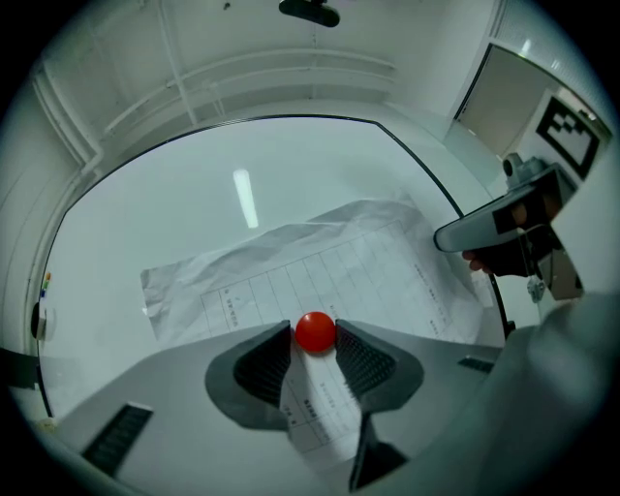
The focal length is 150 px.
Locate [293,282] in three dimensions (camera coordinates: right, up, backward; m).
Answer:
(-0.015, -0.029, -0.118)

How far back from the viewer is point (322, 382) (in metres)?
0.087

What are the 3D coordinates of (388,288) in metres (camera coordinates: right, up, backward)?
(0.072, -0.038, -0.123)

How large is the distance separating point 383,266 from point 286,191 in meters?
0.132

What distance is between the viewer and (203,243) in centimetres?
12.4

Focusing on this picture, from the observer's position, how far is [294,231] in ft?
0.456

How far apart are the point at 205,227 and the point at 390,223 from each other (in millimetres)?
201

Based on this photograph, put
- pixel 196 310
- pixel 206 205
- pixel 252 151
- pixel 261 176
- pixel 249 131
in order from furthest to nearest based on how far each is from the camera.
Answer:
pixel 249 131, pixel 252 151, pixel 261 176, pixel 206 205, pixel 196 310

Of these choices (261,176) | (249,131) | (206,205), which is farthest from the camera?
(249,131)

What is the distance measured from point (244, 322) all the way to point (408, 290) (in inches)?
5.84

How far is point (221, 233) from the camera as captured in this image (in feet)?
0.427

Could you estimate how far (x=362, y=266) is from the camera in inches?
5.12

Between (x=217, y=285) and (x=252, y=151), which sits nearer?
(x=217, y=285)

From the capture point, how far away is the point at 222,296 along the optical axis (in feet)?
0.347

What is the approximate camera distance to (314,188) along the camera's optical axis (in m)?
0.168

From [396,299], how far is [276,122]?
1.198 feet

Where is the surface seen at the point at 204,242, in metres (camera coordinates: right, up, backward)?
(-0.103, 0.005, -0.124)

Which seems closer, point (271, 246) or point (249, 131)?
point (271, 246)

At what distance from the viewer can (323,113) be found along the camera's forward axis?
0.943ft

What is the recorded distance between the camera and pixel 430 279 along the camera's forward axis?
0.131 meters

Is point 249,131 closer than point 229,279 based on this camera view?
No

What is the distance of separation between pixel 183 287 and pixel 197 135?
318 mm

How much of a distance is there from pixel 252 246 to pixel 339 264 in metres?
0.081
